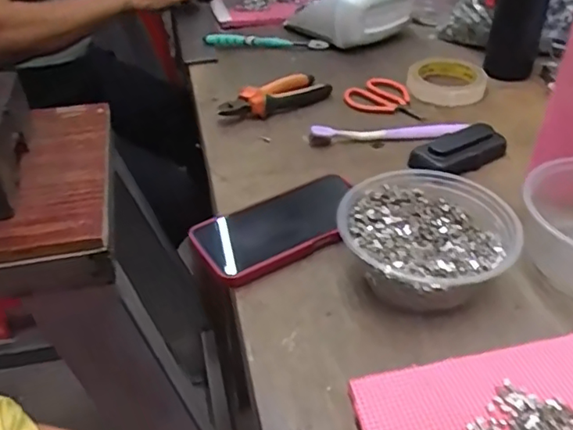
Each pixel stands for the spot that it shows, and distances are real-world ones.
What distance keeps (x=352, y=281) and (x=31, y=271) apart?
341 millimetres

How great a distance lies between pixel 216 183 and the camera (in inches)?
24.13

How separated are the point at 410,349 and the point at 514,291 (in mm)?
111

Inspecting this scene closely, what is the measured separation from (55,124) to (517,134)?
0.582 metres

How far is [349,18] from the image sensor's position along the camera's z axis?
0.804 metres

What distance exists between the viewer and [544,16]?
2.455 ft

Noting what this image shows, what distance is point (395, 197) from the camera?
49.4cm

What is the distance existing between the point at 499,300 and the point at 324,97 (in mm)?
377

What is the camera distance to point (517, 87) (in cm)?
77.2

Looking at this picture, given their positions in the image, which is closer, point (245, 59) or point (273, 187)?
point (273, 187)

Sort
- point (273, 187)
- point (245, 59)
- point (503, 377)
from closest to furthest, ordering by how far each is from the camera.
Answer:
point (503, 377), point (273, 187), point (245, 59)

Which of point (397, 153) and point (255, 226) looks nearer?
point (255, 226)

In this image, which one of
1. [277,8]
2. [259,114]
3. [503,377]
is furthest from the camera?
[277,8]

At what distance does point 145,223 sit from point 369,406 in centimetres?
62.6

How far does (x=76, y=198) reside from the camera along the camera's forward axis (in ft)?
2.157

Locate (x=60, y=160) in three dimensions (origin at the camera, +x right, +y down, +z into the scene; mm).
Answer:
(-273, -66, 694)

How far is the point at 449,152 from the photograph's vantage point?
1.953 feet

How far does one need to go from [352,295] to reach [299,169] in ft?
0.648

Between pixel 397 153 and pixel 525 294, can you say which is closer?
pixel 525 294

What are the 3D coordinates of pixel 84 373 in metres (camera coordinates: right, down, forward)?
(-0.260, 0.204, 0.740)

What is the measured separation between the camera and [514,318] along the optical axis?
456mm

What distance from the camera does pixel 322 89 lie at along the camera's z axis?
0.739 metres

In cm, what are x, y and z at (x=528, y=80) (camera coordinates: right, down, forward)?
(33.2, -18.4, 78.9)
